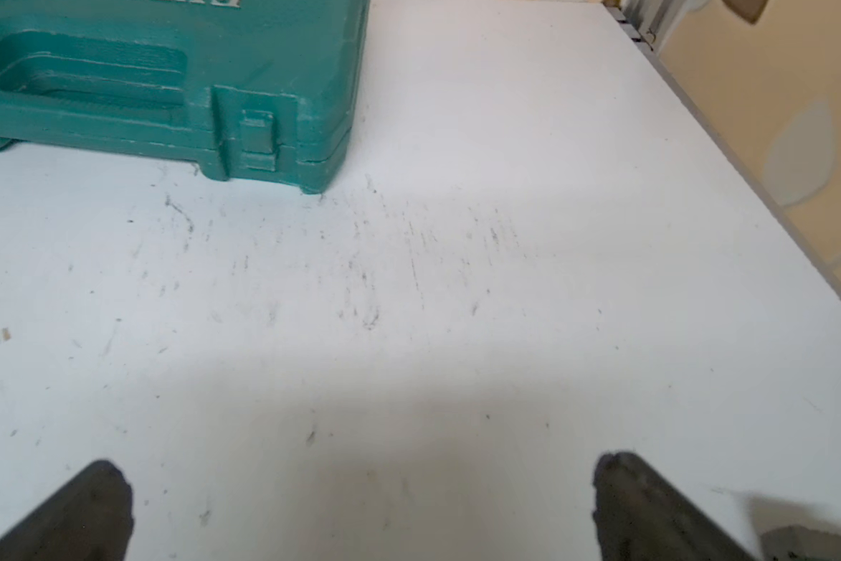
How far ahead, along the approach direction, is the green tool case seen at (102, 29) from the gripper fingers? 0.192 m
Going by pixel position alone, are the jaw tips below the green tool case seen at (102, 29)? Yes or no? Yes
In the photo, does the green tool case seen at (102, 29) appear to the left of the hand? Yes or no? Yes
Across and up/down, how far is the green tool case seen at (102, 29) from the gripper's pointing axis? 0.133 m to the left, 0.058 m up
